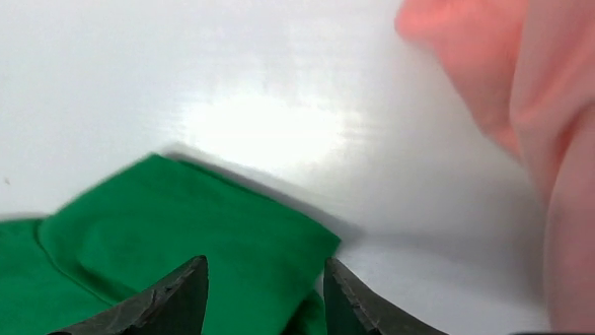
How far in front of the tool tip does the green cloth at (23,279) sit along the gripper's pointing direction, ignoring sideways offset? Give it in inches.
About 2.2 inches.

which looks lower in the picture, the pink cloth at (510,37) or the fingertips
The fingertips are lower in the picture.

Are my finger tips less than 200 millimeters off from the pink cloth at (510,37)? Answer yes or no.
yes

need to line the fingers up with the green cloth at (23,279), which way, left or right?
From what I can see, left.

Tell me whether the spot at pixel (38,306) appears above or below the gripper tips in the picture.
The spot at pixel (38,306) appears below the gripper tips in the picture.

